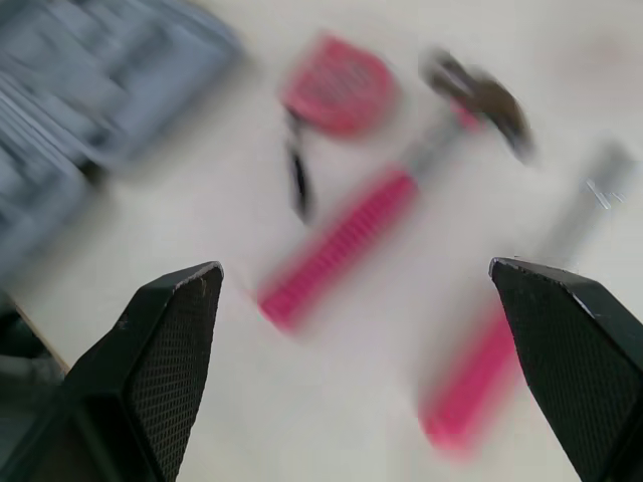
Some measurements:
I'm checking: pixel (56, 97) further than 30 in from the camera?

nope

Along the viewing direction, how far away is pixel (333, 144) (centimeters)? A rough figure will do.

23 cm

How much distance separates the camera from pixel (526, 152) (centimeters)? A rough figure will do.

21 cm

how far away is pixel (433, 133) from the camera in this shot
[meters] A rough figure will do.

0.23 m

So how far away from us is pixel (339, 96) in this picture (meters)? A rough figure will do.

0.24 m

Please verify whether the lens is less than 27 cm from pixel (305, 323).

yep

